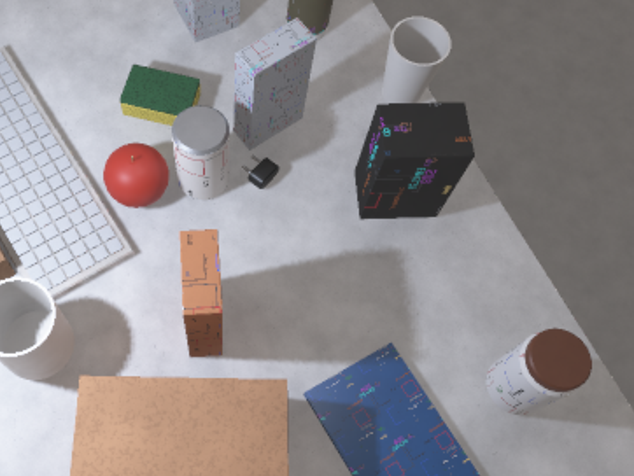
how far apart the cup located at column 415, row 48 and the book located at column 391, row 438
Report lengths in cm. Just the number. 49.6
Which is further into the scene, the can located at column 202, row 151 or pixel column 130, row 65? pixel column 130, row 65
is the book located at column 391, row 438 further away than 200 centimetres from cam No
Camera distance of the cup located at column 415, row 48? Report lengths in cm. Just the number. 99.1
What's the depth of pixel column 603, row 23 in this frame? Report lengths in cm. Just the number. 230.5
